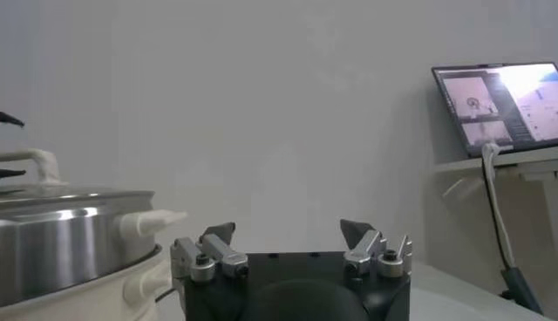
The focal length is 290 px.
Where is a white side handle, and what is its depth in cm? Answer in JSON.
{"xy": [142, 224], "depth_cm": 27.7}
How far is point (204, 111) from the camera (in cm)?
65.1
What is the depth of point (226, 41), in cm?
66.6
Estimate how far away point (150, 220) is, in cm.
28.2
